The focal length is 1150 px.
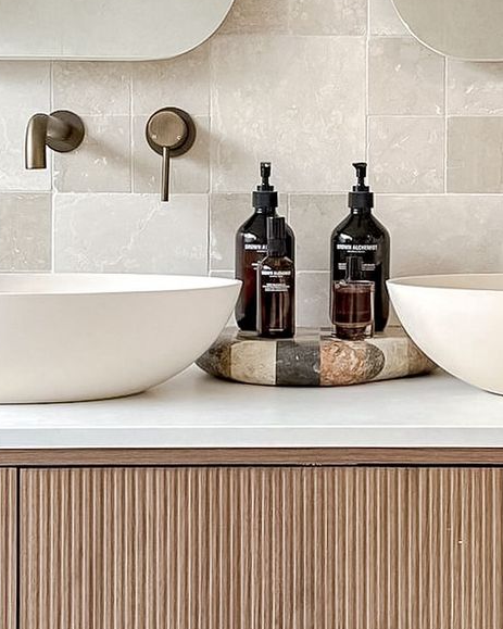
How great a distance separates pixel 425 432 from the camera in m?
1.20

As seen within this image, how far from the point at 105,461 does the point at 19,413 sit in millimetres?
132

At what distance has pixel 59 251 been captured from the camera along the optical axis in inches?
70.3

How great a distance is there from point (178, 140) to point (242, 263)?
0.24 meters

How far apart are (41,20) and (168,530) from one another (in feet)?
2.84

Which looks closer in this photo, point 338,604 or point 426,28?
point 338,604

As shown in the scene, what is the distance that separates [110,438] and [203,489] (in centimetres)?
11

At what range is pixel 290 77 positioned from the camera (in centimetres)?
176

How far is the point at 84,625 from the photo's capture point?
1.23 m

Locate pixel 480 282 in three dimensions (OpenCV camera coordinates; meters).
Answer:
(0.33, -0.04, 1.62)

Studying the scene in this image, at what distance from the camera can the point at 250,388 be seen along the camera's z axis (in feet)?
4.81

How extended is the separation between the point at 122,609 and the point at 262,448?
0.22m

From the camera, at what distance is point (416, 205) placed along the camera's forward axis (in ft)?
5.79

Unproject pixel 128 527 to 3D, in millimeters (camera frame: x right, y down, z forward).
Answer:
(-128, 222, 1221)

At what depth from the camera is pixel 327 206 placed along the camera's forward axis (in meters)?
1.77

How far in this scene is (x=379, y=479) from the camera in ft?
3.98

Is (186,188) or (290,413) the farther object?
(186,188)

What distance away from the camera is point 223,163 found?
177 centimetres

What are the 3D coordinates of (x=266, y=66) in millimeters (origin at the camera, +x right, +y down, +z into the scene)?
(23, -381, 1754)

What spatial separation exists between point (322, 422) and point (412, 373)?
1.12 ft

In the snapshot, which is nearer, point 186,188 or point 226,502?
point 226,502
